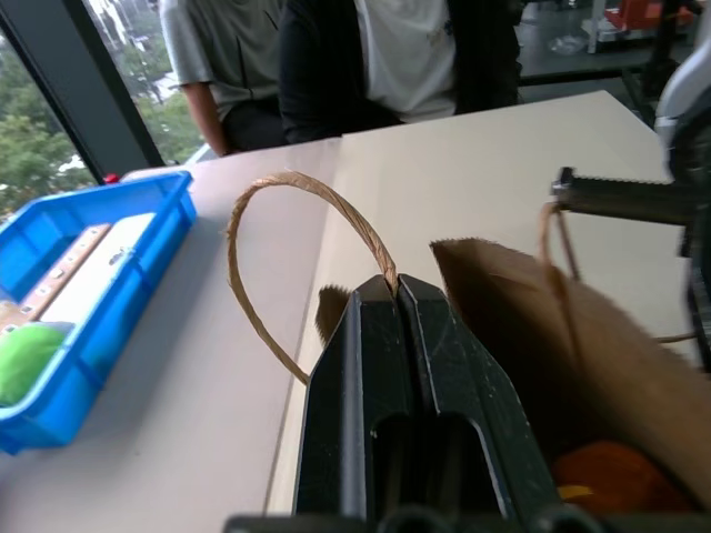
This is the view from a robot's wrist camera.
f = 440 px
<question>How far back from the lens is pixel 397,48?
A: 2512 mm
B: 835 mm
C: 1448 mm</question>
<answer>B</answer>
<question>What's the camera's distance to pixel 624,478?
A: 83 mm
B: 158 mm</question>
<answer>B</answer>
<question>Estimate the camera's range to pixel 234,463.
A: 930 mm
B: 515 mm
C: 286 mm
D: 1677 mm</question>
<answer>C</answer>
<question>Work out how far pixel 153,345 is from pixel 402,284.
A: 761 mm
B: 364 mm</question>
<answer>B</answer>
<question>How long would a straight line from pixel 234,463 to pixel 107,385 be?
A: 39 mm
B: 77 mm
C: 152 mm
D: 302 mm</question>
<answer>C</answer>
